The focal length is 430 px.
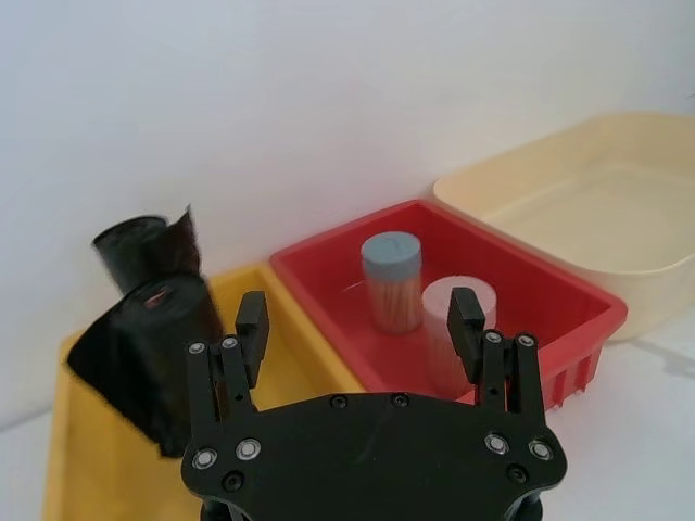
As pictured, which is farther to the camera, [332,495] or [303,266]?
[303,266]

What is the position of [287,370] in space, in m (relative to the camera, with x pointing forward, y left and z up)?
(0.375, 0.053, -0.092)

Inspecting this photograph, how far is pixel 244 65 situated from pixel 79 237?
19.3 centimetres

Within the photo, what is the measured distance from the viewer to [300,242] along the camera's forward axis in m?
0.427

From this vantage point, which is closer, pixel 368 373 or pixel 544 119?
pixel 368 373

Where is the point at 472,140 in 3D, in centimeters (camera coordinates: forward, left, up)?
(48.8, -14.2, 14.3)

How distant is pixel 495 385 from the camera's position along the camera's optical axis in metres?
0.134

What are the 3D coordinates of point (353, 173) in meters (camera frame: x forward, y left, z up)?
(0.433, -0.005, 0.093)

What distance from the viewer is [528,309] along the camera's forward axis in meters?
0.353

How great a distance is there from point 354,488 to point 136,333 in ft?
0.449

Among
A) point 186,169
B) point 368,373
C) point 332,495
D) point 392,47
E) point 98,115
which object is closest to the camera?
point 332,495

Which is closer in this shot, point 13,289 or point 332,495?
point 332,495

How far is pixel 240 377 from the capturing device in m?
0.136

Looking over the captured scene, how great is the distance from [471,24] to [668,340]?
0.341m

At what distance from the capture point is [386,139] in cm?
43.5

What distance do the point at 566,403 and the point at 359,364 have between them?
0.157 meters

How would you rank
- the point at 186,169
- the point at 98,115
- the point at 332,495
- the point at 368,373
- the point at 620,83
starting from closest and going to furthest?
the point at 332,495 < the point at 368,373 < the point at 98,115 < the point at 186,169 < the point at 620,83

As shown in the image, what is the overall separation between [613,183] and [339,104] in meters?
0.394

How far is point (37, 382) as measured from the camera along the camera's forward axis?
1.232 ft

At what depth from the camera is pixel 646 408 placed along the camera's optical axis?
29.3cm

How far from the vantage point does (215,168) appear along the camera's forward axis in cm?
37.0

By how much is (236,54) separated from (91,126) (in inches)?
4.83

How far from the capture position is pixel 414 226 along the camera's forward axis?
463 mm
